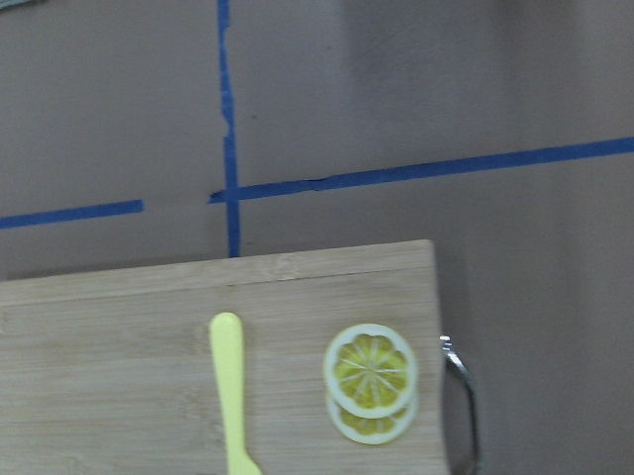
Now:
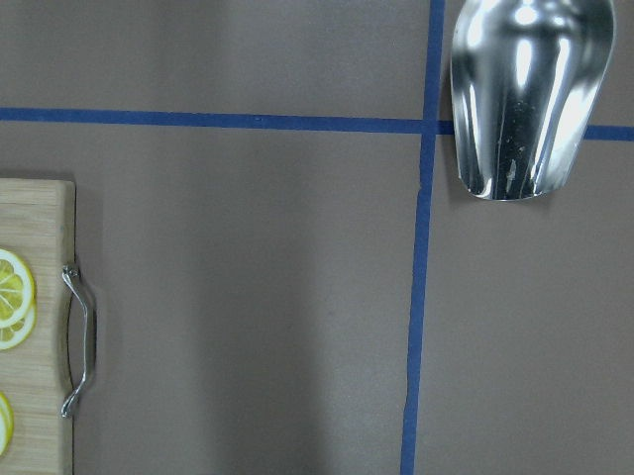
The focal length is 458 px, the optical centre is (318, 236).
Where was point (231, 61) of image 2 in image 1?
[595, 90]
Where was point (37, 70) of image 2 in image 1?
[374, 131]
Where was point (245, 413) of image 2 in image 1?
out of view
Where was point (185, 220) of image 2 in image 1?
[568, 267]
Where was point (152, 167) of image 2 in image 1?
[519, 214]
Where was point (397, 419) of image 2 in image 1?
out of view
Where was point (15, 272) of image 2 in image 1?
[395, 348]
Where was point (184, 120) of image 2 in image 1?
[550, 158]
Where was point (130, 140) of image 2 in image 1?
[489, 187]
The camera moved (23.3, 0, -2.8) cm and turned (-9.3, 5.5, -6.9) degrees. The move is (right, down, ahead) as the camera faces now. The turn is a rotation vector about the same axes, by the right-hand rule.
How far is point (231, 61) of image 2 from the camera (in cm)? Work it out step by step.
In image 1: (595, 90)
Lens distortion: small
With the camera's turn undone = (595, 90) rotated by (9.3, -5.5, 6.9) degrees = (572, 47)
Shift in x = 572 - 231 = 341 px
Pixels from centre = 572 - 318 = 254 px
Depth = (focal length * move right - pixels from centre * move ahead) / shift = (458 * 23.3 - 254 * (-2.8)) / 341 = (10671.4 - (-711.2)) / 341 = 11382.6 / 341 = 33.4 cm
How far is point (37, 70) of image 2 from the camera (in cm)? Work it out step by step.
In image 1: (374, 131)
Lens distortion: small
With the camera's turn undone = (374, 131) rotated by (9.3, -5.5, 6.9) degrees = (349, 56)
Shift in x = 349 - 37 = 312 px
Pixels from centre = 349 - 318 = 31 px
Depth = (focal length * move right - pixels from centre * move ahead) / shift = (458 * 23.3 - 31 * (-2.8)) / 312 = (10671.4 - (-86.8)) / 312 = 10758.2 / 312 = 34.5 cm
